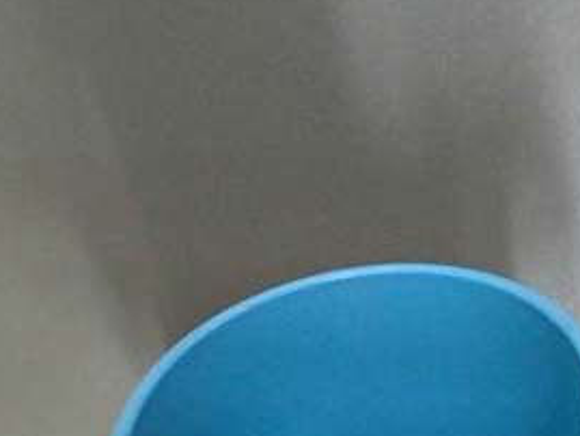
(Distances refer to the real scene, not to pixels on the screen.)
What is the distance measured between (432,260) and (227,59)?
0.065 meters

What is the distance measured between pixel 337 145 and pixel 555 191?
5.1cm

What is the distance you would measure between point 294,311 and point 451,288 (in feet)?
0.105

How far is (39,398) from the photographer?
8.43 inches

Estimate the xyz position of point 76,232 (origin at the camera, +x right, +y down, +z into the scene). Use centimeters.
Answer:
(-4.8, 0.3, 20.4)

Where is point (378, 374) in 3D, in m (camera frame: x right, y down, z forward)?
(0.019, 0.033, 0.175)

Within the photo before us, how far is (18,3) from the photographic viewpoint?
0.195 meters

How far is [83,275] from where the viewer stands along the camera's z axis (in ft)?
0.676

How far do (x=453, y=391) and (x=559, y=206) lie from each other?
0.165 ft

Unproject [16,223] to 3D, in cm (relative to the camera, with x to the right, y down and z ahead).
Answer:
(-6.2, 0.1, 20.6)

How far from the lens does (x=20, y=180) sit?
203 millimetres

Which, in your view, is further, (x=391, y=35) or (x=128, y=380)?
(x=128, y=380)

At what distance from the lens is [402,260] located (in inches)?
7.66

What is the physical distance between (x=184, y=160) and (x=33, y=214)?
1.47 inches

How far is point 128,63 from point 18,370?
7.8cm

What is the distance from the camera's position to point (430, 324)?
0.168 meters

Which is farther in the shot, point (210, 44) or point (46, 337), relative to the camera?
point (46, 337)

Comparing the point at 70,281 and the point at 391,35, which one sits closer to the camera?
the point at 391,35

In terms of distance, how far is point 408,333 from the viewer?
0.171 meters

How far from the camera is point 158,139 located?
0.646 feet

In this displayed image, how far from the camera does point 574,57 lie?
179 mm
